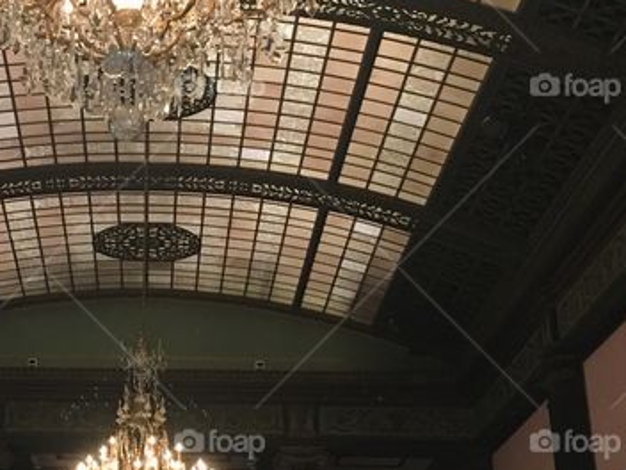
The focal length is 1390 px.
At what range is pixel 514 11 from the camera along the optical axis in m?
13.6

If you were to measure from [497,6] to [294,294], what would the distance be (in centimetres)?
890

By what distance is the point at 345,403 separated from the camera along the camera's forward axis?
70.1 feet

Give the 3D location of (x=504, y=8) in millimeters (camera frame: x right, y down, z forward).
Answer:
(1860, -2219, 13659)

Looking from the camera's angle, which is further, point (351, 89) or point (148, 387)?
point (148, 387)

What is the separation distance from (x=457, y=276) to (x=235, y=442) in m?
4.70

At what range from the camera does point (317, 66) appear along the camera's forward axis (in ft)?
51.9

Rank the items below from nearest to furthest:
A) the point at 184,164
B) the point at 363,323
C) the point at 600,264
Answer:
the point at 600,264, the point at 184,164, the point at 363,323

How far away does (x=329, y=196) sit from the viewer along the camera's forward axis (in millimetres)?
18428

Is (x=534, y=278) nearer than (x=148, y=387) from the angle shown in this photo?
Yes

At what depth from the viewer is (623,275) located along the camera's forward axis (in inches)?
568

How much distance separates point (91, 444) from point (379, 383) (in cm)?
442

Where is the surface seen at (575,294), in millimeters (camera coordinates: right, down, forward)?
(2955, 658, 16210)

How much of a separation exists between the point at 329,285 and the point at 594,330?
20.1ft

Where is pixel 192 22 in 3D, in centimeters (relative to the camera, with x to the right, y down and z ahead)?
(-68, -120, 775)

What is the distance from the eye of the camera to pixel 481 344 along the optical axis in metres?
19.5

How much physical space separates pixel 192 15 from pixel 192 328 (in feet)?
47.8

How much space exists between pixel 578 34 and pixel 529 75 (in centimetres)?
104

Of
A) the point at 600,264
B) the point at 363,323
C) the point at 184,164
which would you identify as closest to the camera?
the point at 600,264

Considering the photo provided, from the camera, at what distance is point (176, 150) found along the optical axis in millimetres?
18163

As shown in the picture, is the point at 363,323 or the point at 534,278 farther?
the point at 363,323

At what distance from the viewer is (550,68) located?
13.7m

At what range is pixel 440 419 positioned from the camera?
21.3 m
